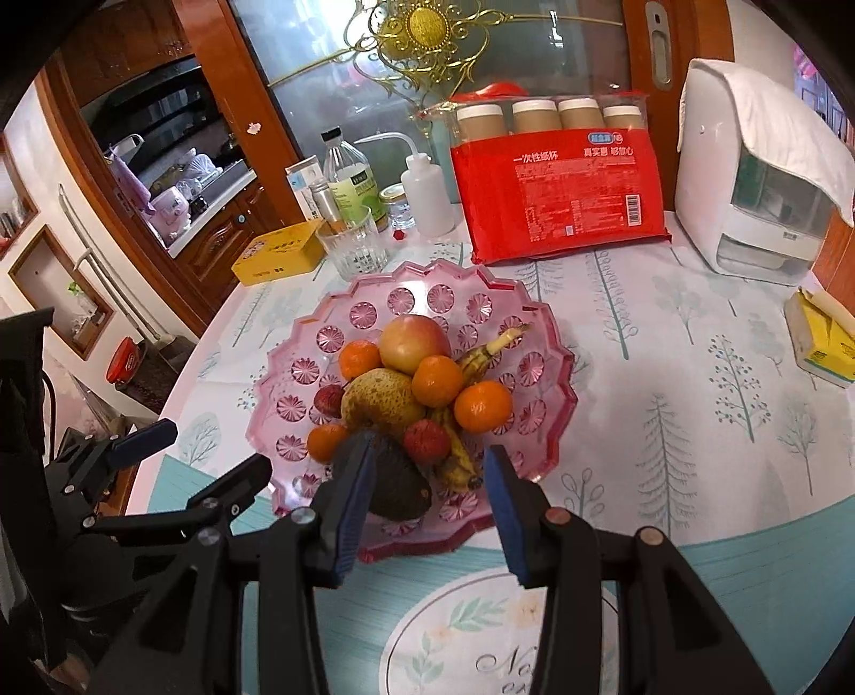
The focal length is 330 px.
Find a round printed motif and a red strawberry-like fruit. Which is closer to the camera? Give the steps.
Round printed motif: pixel (441, 295), depth ≈ 32.7 cm
Red strawberry-like fruit: pixel (426, 440), depth ≈ 21.4 cm
Comparison: 21.4 < 32.7
Closer to the camera: red strawberry-like fruit
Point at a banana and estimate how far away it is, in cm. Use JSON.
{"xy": [473, 363], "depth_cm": 27.7}
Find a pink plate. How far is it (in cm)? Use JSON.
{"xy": [476, 305], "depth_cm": 30.8}
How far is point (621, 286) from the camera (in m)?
0.336
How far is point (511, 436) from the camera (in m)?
0.238
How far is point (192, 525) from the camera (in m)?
0.088
